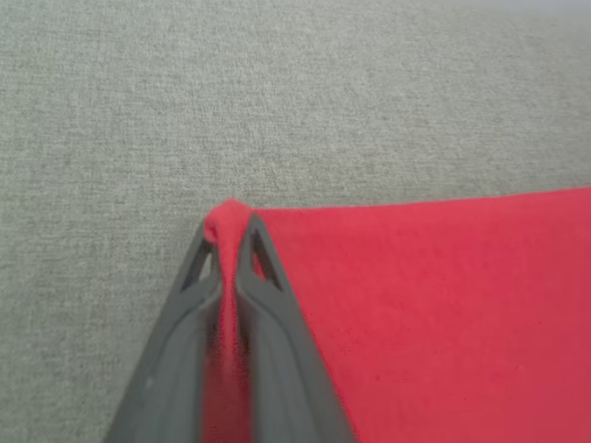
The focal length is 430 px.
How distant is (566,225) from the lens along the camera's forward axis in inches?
6.19

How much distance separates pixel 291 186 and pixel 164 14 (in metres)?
0.083

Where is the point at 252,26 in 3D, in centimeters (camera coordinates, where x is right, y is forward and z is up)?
(-1.6, 15.8, 7.4)

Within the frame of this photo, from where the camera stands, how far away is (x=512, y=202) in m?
0.154

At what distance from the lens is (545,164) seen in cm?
16.8

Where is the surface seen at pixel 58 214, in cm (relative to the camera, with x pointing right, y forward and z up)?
(-6.2, 10.5, 0.2)

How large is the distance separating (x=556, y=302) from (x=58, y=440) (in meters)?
0.138

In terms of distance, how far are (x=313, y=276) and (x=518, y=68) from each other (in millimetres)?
145

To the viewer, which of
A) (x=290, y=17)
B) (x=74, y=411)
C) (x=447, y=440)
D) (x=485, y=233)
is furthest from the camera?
(x=290, y=17)

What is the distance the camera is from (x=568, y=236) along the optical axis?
0.509 feet

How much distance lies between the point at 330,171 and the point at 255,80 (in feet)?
0.136

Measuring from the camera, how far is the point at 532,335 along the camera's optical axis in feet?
0.438

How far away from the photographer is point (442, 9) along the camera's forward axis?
20.2 cm

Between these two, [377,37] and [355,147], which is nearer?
[355,147]

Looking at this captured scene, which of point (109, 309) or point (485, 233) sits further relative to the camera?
point (485, 233)

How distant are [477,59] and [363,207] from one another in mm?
101

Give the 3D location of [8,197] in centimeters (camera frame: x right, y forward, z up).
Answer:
(-7.5, 10.2, 0.6)

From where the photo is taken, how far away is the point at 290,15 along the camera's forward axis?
168mm

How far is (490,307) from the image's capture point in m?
0.133

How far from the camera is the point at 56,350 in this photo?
94 mm

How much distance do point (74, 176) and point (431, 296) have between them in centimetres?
10.3

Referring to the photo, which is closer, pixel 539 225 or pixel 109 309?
pixel 109 309

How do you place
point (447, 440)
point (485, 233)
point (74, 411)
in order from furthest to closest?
point (485, 233)
point (447, 440)
point (74, 411)
